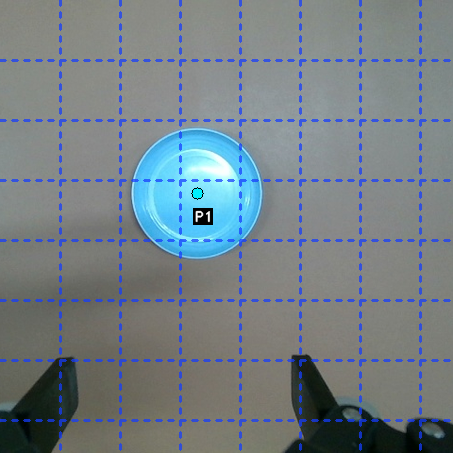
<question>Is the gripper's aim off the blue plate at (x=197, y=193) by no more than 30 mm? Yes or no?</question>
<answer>no</answer>
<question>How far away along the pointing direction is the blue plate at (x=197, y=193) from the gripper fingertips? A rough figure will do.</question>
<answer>Around 419 mm to go.</answer>
